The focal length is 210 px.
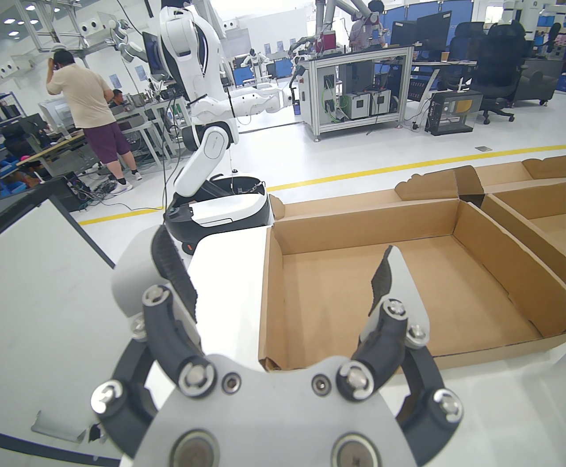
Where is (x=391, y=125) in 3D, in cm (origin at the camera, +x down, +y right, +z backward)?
(-152.2, 160.0, -282.6)

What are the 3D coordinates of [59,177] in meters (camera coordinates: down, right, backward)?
(-0.728, -2.655, -2.413)

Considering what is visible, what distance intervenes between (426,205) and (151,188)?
2946mm

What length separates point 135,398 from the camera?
0.064 m

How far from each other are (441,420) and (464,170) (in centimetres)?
43.0

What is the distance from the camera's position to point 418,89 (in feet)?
8.475

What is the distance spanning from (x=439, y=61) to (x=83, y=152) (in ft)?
16.739

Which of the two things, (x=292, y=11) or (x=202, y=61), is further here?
(x=292, y=11)

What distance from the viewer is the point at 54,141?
281.8 cm

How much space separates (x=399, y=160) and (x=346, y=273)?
2.262m

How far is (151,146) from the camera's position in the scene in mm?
3013

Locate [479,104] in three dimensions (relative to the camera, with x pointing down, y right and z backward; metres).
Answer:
(-1.621, 2.497, -2.352)

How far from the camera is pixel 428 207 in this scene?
1.116 ft

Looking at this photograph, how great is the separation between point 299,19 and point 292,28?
19.7 cm

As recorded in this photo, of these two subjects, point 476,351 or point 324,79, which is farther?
point 324,79

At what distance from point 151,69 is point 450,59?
3317 mm

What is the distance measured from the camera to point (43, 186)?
229.1cm

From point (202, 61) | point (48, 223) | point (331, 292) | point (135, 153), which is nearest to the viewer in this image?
point (331, 292)

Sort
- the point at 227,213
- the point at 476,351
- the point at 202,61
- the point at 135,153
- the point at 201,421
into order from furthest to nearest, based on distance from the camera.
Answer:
1. the point at 135,153
2. the point at 227,213
3. the point at 202,61
4. the point at 476,351
5. the point at 201,421

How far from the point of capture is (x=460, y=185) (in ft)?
1.126

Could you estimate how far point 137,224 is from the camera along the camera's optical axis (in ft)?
6.681

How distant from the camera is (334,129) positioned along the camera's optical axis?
9.174 feet

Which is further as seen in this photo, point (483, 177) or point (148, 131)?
point (148, 131)
